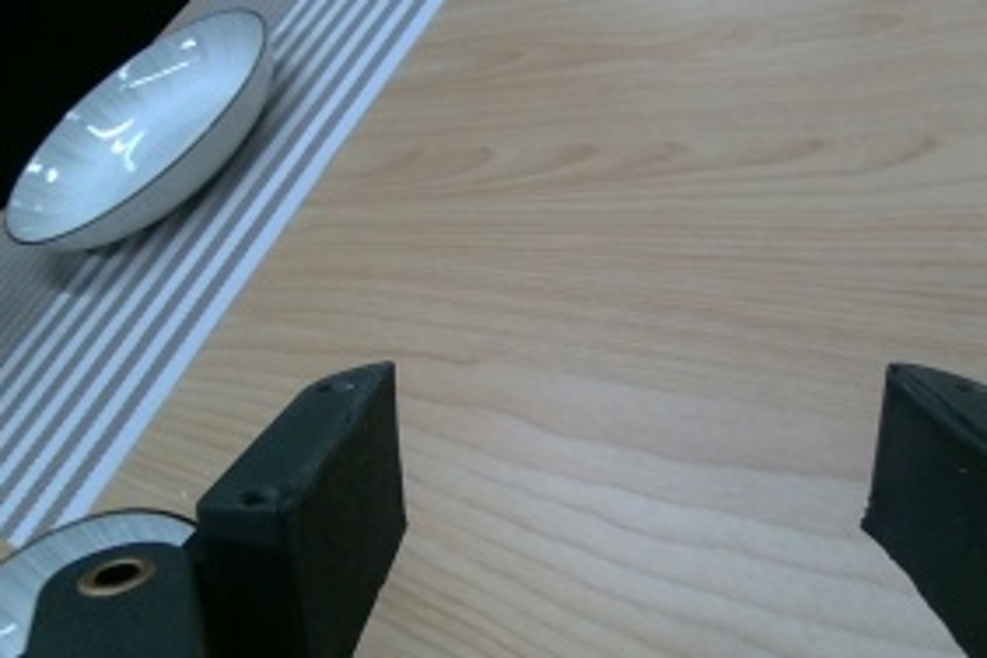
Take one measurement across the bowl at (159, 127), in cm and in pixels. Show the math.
True size ≈ 17.5 cm
Opposite edges: (21, 243), (269, 36)
Size in pixels = √((269 - 21)² + (243 - 36)²) = 323 px
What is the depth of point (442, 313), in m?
0.269
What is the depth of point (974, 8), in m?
0.241
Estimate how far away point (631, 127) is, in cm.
28.1
